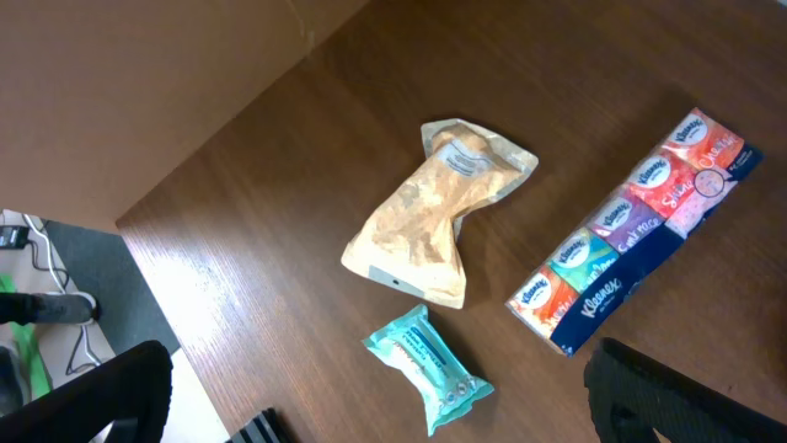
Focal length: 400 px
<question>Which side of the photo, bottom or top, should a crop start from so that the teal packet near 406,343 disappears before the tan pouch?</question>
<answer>bottom</answer>
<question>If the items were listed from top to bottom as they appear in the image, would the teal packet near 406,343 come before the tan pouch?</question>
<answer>no</answer>
